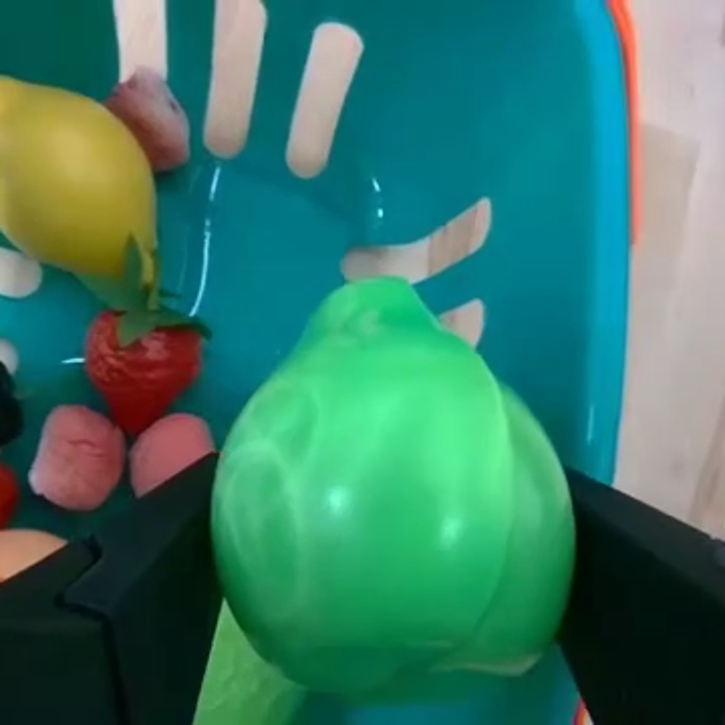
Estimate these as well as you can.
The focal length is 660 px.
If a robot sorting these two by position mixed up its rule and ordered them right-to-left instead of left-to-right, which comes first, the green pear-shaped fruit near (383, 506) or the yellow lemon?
the green pear-shaped fruit
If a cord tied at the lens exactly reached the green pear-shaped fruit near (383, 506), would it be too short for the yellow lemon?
yes
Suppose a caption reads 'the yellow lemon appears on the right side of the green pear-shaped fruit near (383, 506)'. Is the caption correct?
no
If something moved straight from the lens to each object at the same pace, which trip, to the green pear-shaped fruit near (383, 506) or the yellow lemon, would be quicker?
the green pear-shaped fruit
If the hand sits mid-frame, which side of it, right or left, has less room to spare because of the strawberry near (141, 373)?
left
